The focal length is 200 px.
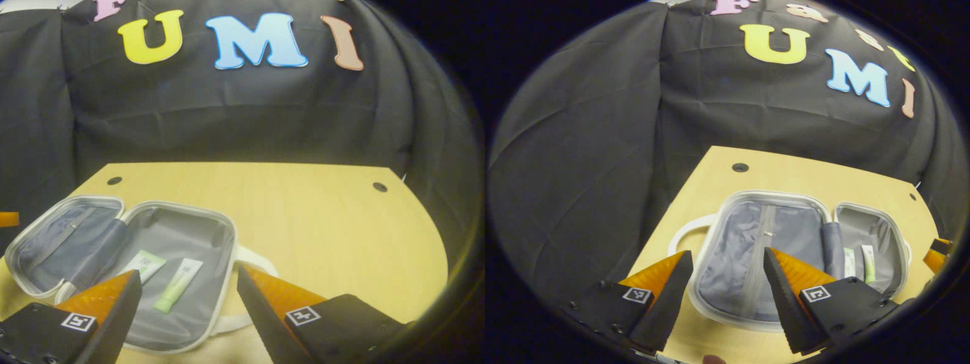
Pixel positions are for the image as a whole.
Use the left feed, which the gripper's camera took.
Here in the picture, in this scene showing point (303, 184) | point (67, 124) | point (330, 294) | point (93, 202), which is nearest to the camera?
point (330, 294)

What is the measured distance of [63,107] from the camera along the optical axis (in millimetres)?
582

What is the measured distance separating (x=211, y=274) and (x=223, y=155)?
1.973 feet

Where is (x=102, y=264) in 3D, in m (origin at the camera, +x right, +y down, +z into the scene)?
(-0.208, 0.149, 0.223)

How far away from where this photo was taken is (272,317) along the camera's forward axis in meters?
0.078

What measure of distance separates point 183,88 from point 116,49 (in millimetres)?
404

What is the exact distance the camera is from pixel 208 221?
0.340 metres

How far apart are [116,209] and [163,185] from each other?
19.0 cm

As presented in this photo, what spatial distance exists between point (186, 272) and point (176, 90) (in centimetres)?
72.5

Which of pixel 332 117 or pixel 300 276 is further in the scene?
pixel 332 117

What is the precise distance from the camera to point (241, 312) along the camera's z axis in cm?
23.9

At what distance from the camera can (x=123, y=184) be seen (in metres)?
0.539

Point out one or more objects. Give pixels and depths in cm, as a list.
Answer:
- table [314,218]: 41.9 cm

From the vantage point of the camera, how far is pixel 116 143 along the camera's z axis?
2.494ft

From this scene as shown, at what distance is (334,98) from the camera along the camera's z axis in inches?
25.94

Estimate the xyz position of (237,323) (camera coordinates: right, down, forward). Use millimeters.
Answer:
(10, 199, 190)

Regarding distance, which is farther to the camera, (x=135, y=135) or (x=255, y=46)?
(x=135, y=135)

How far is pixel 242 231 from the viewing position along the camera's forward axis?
0.388 m
